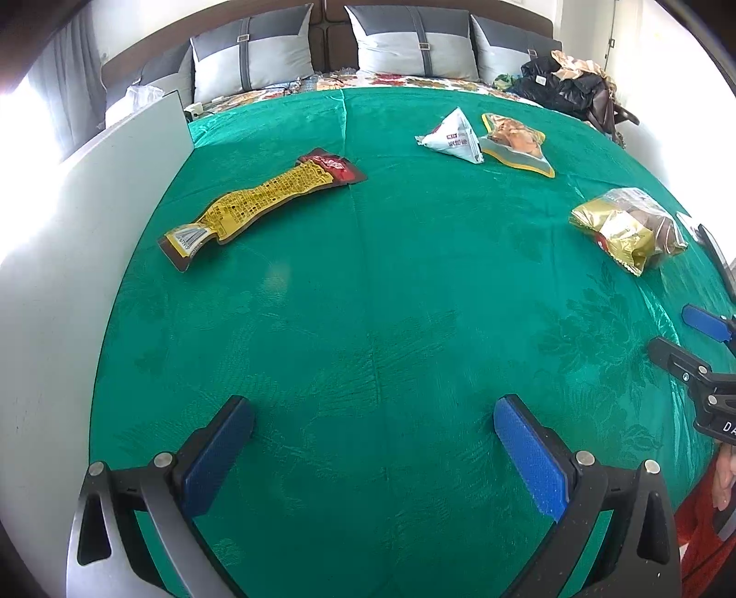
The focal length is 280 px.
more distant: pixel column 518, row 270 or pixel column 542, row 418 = pixel column 518, row 270
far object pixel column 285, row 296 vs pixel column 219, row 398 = pixel column 285, row 296
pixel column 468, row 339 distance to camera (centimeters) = 13
